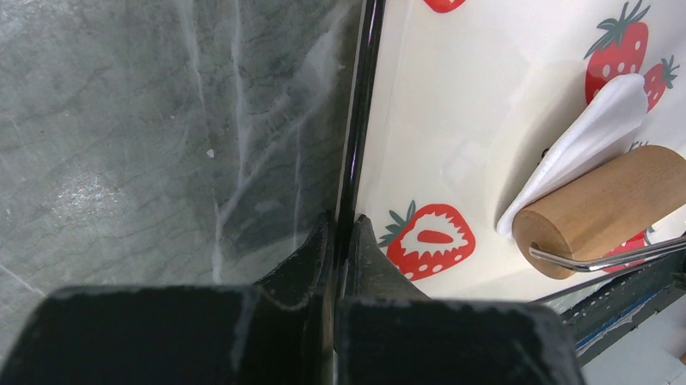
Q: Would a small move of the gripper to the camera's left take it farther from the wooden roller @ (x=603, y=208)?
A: yes
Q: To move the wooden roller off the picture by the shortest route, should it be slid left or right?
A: right
